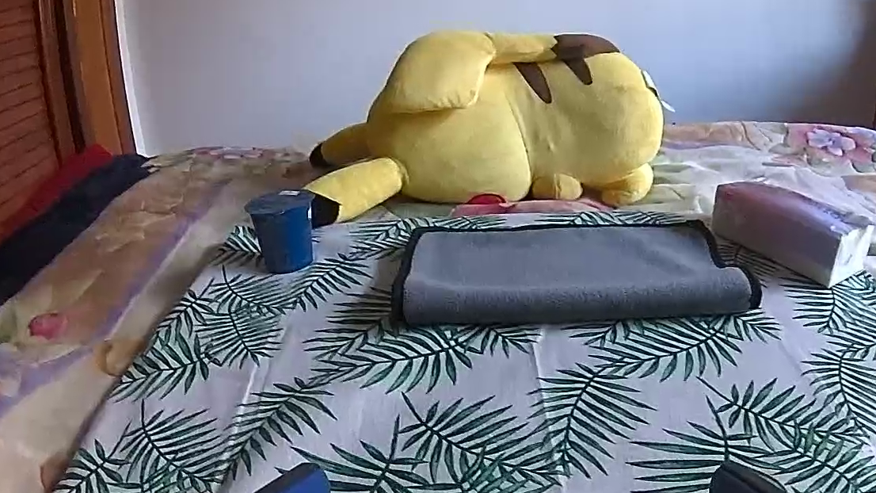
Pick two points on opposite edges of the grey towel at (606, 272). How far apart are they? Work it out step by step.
Actual size ≈ 28.8 cm
Opposite edges: (398, 277), (740, 269)
Apparent size = sqrt((740 - 398)^2 + (277 - 269)^2) = 342 px
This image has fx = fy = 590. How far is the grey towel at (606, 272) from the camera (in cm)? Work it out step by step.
Depth = focal length * actual size / apparent size = 590 * 28.8 / 342 = 49.7 cm
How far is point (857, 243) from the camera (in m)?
0.518
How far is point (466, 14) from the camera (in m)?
1.550
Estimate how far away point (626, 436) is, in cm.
35.0
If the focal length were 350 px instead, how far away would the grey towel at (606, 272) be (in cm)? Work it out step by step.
Depth = focal length * actual size / apparent size = 350 * 28.8 / 342 = 29.5 cm
